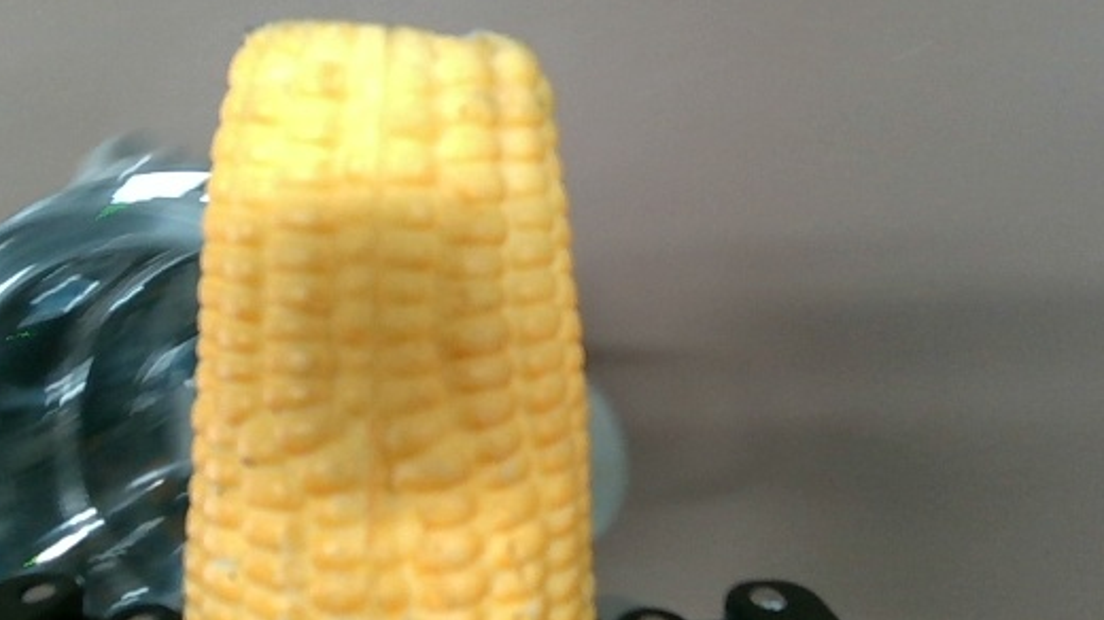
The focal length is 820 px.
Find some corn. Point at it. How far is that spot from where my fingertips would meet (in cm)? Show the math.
Where the fingertips would meet: pixel (426, 551), depth: about 16.4 cm
Corn: pixel (393, 572), depth: about 9.4 cm
Forward = object depth - fingertip depth = 9.4 - 16.4 = -7.0 cm
Right of the fingertips: about 0.1 cm
Down from the fingertips: about -2.3 cm
Distance = sqrt(forward^2 + right^2 + down^2) = sqrt((-7.0)^2 + 0.1^2 + (-2.3)^2) = 7.4 cm
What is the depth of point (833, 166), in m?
0.350
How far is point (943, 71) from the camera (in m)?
0.338
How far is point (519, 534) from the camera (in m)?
0.099
